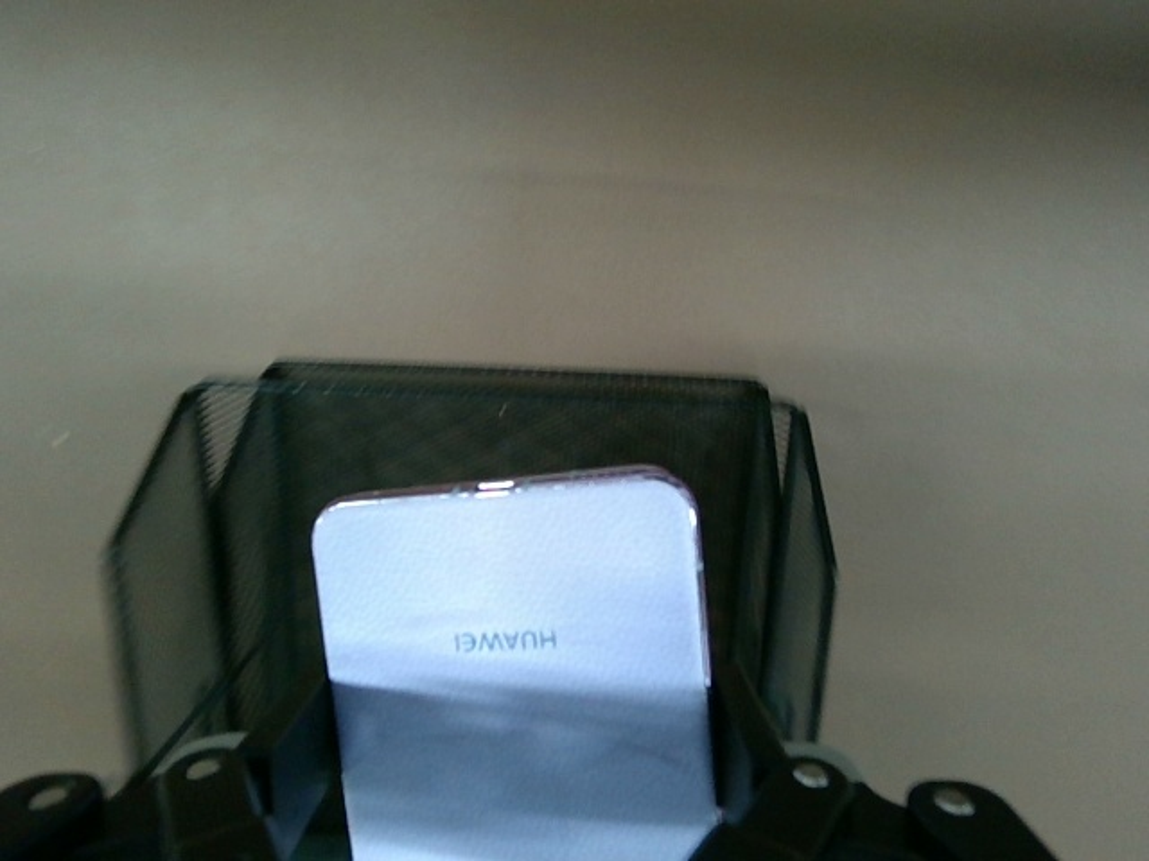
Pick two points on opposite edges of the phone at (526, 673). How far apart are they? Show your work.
Physical size ≈ 7.2 cm
Edges: (333, 690), (707, 658)
Size in the image = √((707 - 333)² + (690 - 658)²) = 375 px
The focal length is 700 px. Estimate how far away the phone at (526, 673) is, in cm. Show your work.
Depth = focal length × physical size / size in the image = 700 × 7.2 / 375 = 13.4 cm
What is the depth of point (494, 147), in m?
0.32
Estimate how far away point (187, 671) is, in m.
0.27
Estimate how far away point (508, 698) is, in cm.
12.9
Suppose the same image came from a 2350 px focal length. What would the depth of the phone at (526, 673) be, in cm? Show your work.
Depth = focal length × physical size / size in the image = 2350 × 7.2 / 375 = 45.1 cm
